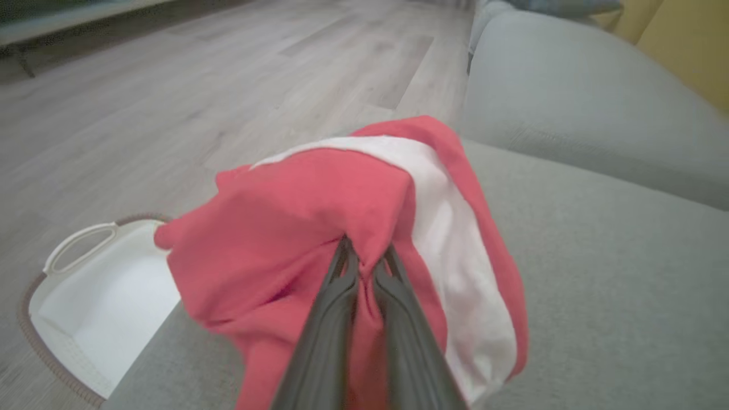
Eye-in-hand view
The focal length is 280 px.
camera distance: the surface at 547,236 less than the surface at 263,99? Write 1 for yes and 0 for no.
Answer: 1
So how far is the surface at 291,97 from the surface at 263,99?
Answer: About 11.0 centimeters apart.
How far is the surface at 277,81 from me, looking through this camera?
Answer: Its depth is about 123.1 centimeters.
Quick one: depth of the surface at 157,86?
Answer: 110.5 centimeters, roughly.
